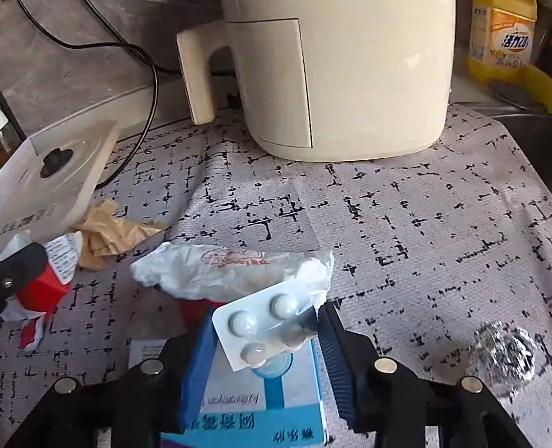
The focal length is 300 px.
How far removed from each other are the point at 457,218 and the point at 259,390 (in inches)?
7.48

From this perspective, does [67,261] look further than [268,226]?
No

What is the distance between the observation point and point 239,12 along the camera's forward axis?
18.7cm

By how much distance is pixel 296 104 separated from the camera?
0.733ft

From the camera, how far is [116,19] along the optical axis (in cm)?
30.3

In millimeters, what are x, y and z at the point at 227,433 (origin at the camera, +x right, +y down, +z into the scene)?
(-22, 99, 115)

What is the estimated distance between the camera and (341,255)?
204mm

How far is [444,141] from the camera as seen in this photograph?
265 mm

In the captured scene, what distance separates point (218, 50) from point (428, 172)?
235 mm

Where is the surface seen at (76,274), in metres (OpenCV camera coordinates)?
(-0.179, 0.044, 0.225)

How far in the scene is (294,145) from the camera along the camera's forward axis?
25.4 cm

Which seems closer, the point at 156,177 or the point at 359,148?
the point at 359,148

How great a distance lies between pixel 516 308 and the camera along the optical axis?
0.15 meters

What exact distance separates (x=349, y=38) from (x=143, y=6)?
31.1cm

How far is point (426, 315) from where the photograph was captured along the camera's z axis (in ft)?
0.54

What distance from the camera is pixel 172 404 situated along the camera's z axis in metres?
0.06

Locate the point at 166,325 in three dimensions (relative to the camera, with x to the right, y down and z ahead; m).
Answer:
(-0.072, 0.067, 0.181)

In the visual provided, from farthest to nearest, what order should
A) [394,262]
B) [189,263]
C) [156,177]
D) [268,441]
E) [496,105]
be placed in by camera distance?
[496,105]
[156,177]
[394,262]
[189,263]
[268,441]

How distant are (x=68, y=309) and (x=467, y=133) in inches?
16.53

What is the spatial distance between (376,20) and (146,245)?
0.25 m

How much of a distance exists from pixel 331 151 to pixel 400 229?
90 millimetres

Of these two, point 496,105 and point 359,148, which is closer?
point 359,148

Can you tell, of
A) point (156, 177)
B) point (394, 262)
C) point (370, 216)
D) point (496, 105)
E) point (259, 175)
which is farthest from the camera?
point (496, 105)
